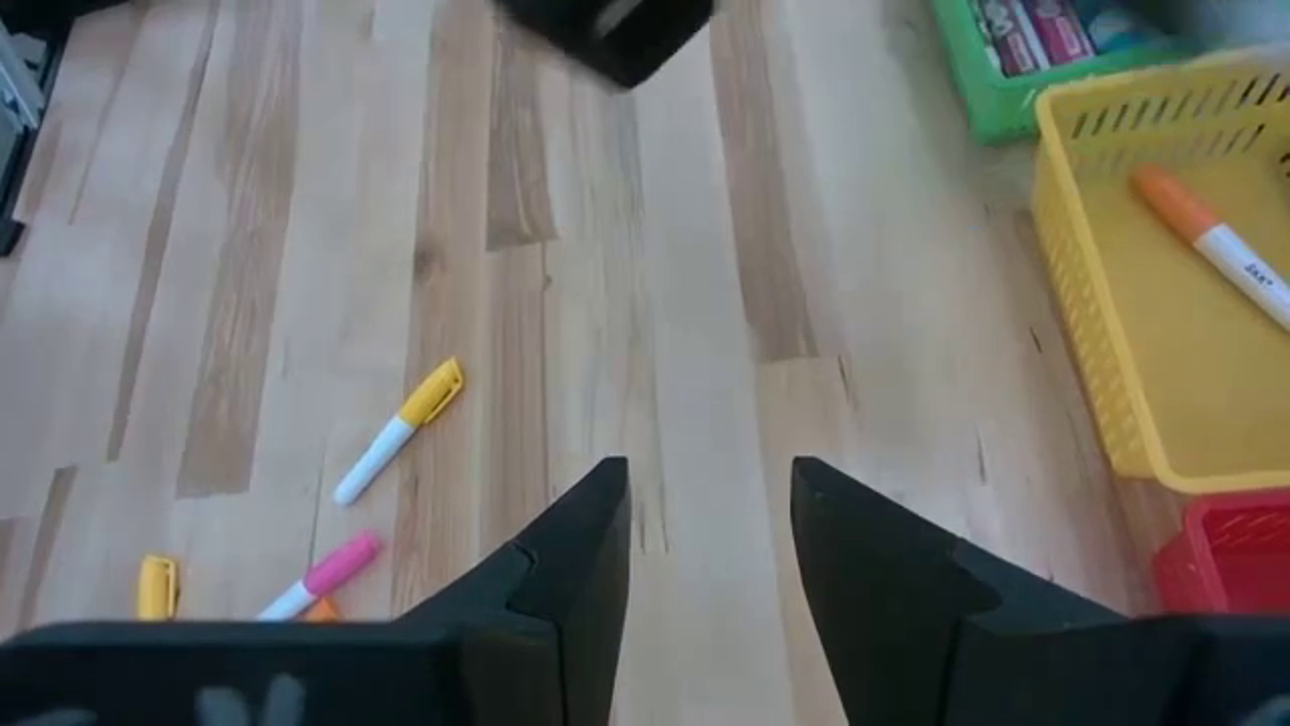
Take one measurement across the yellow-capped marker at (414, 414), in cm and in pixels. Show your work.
Real size ≈ 8.8 cm
Endpoints: (336, 502), (458, 367)
Apparent size = √((458 - 336)² + (502 - 367)²) = 182 px
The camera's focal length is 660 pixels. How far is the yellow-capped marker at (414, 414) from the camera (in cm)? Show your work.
Distance from the camera = focal length × real size / apparent size = 660 × 8.8 / 182 = 31.9 cm
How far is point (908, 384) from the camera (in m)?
0.28
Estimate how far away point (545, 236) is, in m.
0.34
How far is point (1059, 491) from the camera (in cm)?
25.1
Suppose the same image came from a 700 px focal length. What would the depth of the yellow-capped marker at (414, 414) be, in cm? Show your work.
Distance from the camera = focal length × real size / apparent size = 700 × 8.8 / 182 = 33.8 cm
